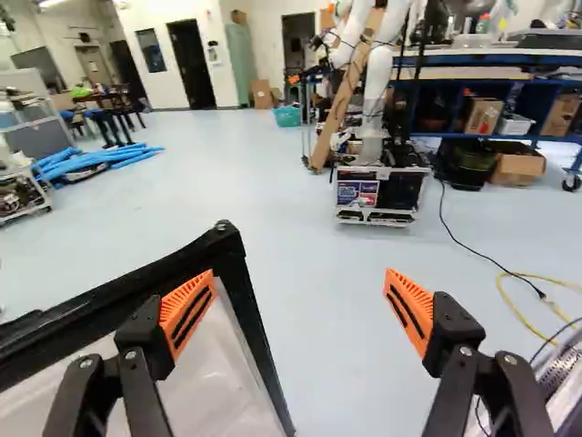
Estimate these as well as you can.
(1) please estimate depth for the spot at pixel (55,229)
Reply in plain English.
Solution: The camera sees the spot at pixel (55,229) at a depth of 1.72 m.
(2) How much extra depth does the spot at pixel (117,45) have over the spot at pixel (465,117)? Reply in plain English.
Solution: From the viewpoint, the spot at pixel (117,45) is farther than the spot at pixel (465,117) by approximately 4.19 m.
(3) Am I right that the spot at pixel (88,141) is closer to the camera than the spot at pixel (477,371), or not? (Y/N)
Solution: N
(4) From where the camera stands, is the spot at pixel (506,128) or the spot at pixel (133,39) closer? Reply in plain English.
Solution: Out of the spot at pixel (506,128) and the spot at pixel (133,39), closest to the camera is the spot at pixel (506,128).
